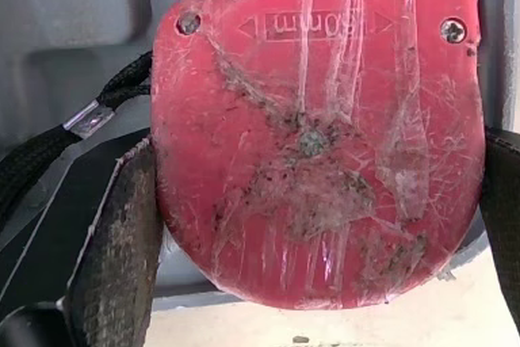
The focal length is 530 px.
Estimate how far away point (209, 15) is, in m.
0.09
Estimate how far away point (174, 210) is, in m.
0.09
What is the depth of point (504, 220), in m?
0.09
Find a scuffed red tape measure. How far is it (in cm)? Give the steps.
Position in the image: (317, 130)
Endpoints: (155, 149), (483, 136)
Apparent span = sqrt((483 - 155)**2 + (149 - 136)**2) = 328 px
Real span ~ 5.4 cm
Distance from the camera = focal length * real span / apparent span = 530 * 5.4 / 328 = 8.7 cm
